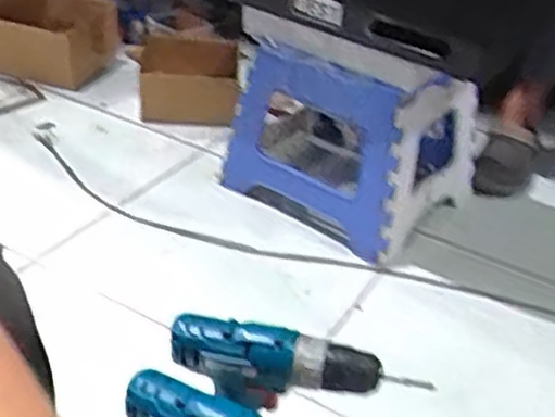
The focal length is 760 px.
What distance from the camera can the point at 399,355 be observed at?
95.5 cm

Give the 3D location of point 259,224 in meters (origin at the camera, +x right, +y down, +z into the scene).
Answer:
(-0.029, 0.024, 1.176)

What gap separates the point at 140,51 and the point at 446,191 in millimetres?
712

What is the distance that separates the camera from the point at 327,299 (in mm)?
1034

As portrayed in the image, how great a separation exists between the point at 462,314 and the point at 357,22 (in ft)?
1.366

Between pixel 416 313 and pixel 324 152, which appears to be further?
pixel 324 152

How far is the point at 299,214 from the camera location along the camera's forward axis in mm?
1164

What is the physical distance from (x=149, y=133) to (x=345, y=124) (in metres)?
0.433

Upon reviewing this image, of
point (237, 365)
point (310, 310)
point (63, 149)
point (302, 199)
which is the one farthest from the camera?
point (63, 149)

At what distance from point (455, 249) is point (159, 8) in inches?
34.16

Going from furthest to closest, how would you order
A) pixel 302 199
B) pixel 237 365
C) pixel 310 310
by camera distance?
pixel 302 199 > pixel 310 310 > pixel 237 365

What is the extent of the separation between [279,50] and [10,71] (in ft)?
2.153

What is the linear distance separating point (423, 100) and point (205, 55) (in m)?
0.578

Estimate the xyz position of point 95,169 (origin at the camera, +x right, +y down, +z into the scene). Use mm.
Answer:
(-297, -63, 1241)

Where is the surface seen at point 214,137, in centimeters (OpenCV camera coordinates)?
(-11.0, -12.5, 133.3)

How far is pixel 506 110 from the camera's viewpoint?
1.415m

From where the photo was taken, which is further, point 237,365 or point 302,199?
point 302,199

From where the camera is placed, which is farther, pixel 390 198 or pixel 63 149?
pixel 63 149

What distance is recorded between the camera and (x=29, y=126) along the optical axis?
133.2cm

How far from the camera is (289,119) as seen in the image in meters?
1.343

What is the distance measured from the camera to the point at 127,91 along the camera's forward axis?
1.405 meters

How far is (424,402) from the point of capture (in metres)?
0.871

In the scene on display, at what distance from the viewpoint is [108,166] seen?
1250mm
